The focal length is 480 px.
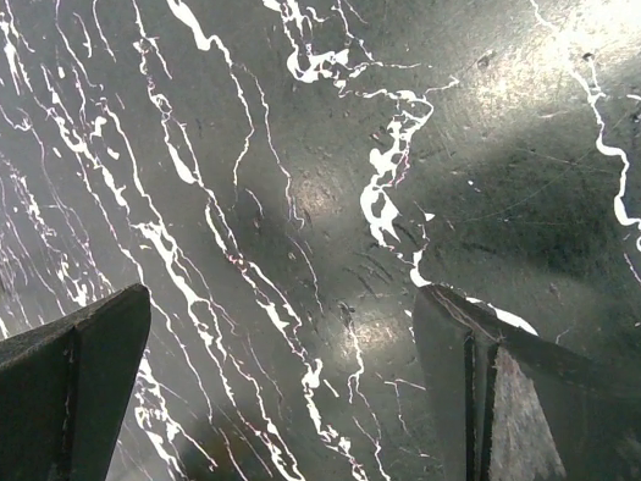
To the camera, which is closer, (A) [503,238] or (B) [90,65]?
(A) [503,238]

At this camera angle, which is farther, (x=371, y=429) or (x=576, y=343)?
(x=371, y=429)

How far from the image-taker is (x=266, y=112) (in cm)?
22.7

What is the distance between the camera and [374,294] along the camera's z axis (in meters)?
0.223

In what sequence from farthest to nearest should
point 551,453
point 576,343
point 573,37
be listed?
point 576,343
point 573,37
point 551,453

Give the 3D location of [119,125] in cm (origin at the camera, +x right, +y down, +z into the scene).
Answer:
(-12.4, -7.1, 29.2)

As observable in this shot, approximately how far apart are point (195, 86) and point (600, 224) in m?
0.195

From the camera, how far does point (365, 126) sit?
20.1 cm

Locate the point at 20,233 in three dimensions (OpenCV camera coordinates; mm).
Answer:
(-263, -6, 410)

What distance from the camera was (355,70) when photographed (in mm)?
196

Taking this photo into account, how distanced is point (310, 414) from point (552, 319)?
0.476 ft

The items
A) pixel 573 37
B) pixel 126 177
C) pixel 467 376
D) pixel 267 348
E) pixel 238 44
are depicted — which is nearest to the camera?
pixel 467 376

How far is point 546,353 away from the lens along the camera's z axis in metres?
0.091

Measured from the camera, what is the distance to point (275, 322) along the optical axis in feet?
0.868

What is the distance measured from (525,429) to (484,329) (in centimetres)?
2.7

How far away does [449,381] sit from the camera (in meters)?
0.117

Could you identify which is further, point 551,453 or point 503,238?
point 503,238

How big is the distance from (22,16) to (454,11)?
0.978 feet

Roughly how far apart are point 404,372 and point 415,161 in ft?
0.325

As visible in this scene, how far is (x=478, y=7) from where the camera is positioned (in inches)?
6.51

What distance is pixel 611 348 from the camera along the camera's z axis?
6.81 inches

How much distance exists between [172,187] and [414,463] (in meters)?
0.199

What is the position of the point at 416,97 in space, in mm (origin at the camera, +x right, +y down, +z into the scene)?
(37, -55, 186)
